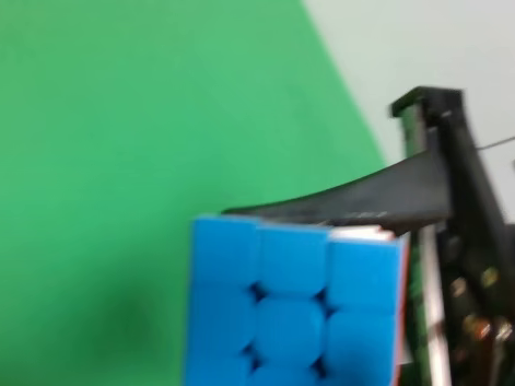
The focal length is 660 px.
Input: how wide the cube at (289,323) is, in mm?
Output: 18 mm
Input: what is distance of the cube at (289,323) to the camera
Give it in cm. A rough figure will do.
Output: 18 cm
